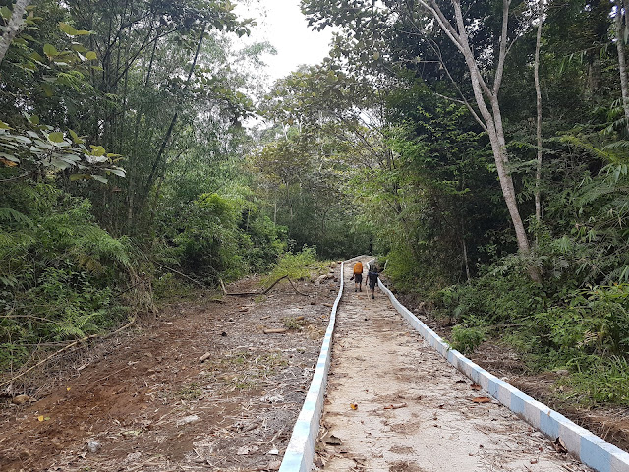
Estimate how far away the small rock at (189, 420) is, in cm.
382.8
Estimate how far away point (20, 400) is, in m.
4.387
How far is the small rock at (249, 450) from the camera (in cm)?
315.6
